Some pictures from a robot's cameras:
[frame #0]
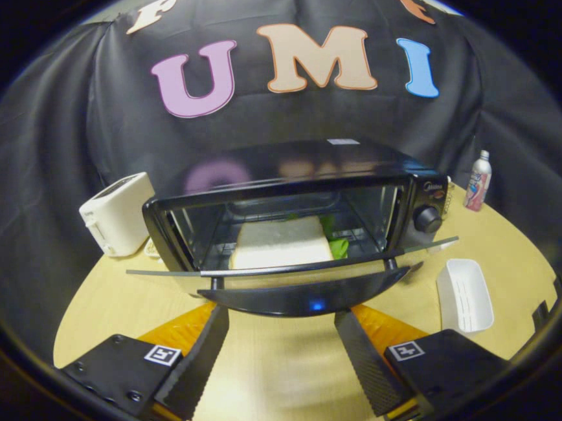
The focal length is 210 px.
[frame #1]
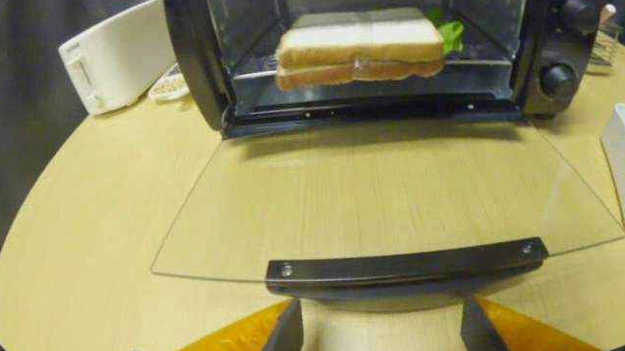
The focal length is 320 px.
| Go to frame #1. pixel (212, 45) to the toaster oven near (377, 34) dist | 12.9 cm |
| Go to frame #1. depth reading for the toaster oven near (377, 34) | 19.7 cm |
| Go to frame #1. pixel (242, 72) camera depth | 27.1 cm |
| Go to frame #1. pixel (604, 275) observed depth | 13.4 cm |
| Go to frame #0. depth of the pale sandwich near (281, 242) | 24.0 cm |
